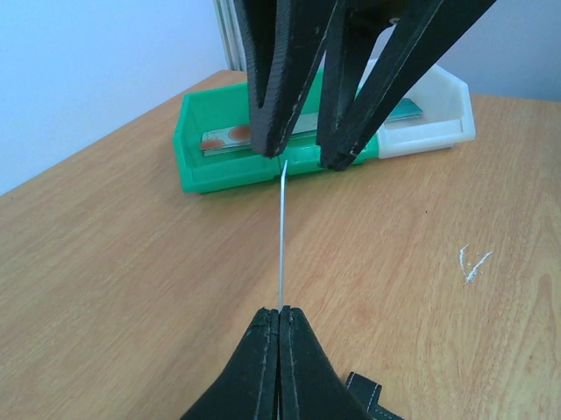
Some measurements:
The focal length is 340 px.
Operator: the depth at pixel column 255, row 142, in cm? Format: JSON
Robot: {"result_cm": 11.4}
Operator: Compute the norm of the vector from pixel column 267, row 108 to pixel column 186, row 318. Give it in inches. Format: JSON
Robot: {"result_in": 10.0}
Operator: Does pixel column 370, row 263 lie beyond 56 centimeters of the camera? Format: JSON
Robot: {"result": false}
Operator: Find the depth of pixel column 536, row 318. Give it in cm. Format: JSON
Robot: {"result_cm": 26.3}
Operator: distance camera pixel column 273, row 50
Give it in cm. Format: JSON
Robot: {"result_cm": 11.4}
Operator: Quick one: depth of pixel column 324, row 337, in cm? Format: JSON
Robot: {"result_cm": 27.6}
